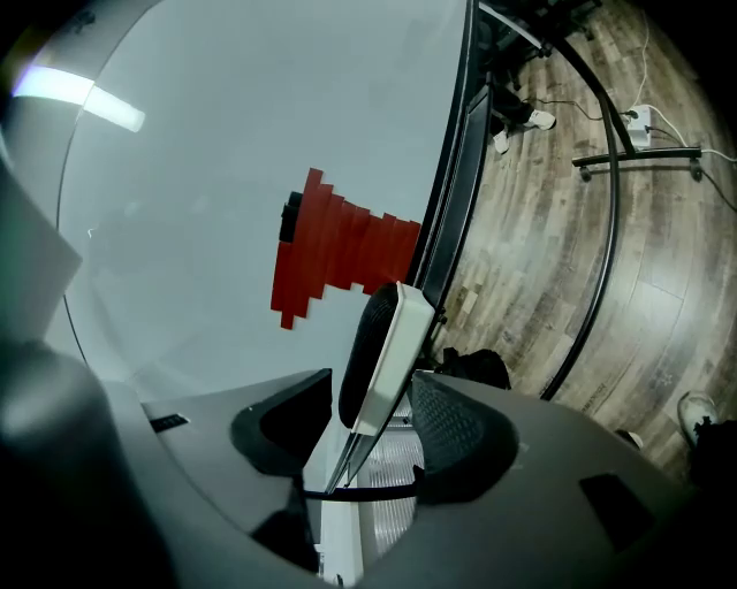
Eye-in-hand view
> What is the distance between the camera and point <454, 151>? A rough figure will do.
4 inches
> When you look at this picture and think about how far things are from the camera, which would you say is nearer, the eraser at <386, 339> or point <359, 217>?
the eraser at <386, 339>
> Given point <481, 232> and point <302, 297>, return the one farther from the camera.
point <481, 232>
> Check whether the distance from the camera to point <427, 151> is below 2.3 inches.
no
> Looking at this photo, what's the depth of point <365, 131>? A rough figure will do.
4 inches
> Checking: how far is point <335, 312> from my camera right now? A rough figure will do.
5 inches
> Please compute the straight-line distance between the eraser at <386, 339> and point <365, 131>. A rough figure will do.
5 inches
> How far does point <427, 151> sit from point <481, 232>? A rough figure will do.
47 inches
